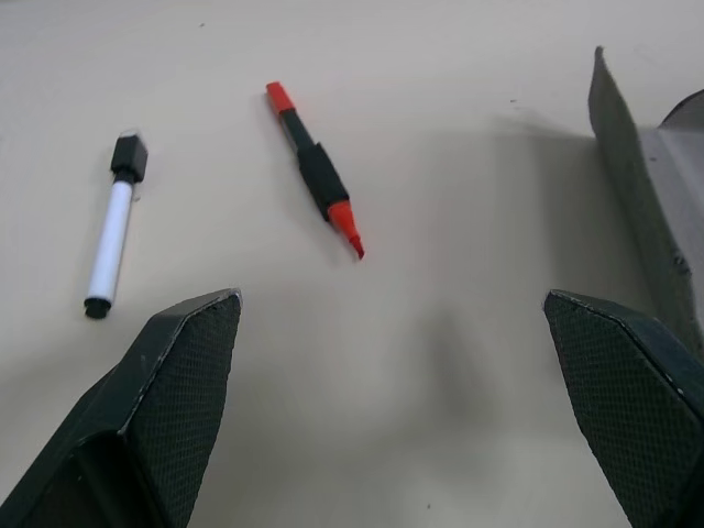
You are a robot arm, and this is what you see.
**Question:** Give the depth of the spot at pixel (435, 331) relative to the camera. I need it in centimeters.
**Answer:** 14.6 cm from the camera.

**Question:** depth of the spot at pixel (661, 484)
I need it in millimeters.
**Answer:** 63 mm or so.

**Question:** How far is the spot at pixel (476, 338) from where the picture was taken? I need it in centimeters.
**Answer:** The depth is 14.2 cm.

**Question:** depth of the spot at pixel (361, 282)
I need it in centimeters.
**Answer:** Estimated at 16.4 cm.

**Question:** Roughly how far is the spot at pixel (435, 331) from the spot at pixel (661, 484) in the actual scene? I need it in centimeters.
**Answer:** Just about 8.6 cm.

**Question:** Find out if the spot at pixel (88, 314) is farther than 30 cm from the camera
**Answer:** no

